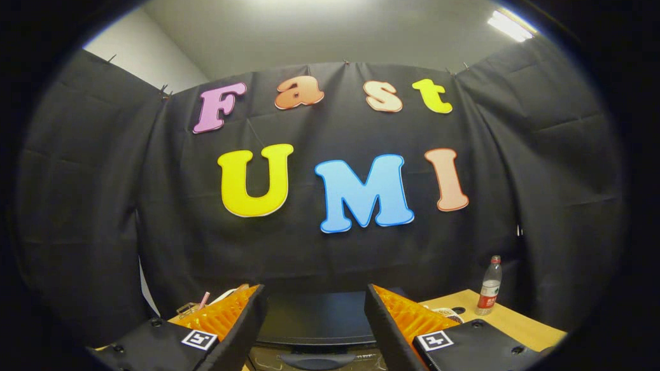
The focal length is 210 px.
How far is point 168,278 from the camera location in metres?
0.627

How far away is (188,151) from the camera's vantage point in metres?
0.825

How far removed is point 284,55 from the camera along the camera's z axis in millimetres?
2052

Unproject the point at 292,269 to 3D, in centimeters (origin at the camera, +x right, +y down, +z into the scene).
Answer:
(-13.3, 34.0, 67.6)

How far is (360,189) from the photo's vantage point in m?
0.763

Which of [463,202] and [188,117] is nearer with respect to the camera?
[463,202]

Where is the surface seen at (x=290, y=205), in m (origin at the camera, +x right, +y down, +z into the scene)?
(-0.144, 0.084, 0.746)

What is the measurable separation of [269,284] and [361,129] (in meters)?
0.792

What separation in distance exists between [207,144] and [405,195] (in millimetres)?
897

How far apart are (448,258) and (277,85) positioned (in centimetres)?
120.6

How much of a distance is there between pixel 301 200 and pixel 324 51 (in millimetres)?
2235

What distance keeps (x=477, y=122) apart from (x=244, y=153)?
3.735ft

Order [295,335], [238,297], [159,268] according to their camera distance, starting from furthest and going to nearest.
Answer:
[159,268] > [295,335] > [238,297]

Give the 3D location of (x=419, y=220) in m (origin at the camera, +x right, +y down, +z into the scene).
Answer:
(0.343, 0.144, 0.732)

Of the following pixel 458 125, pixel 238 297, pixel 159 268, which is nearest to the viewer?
pixel 238 297

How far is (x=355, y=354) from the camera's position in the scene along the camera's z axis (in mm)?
197

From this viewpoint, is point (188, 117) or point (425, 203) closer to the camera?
point (425, 203)

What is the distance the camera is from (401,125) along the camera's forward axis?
2.817 ft

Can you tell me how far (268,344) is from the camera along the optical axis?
21.0 cm

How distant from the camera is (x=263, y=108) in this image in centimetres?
89.2

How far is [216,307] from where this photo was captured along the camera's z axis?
86mm

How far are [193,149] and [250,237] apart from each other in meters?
0.564

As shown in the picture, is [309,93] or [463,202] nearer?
[463,202]
